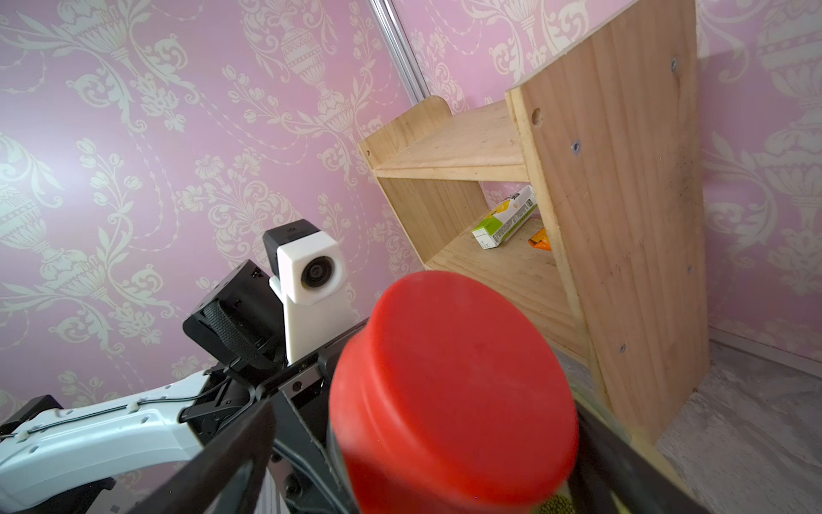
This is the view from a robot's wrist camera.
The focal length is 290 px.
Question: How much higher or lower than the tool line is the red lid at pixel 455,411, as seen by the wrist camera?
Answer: 29 millimetres up

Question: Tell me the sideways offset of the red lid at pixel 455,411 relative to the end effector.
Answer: 9 millimetres to the right

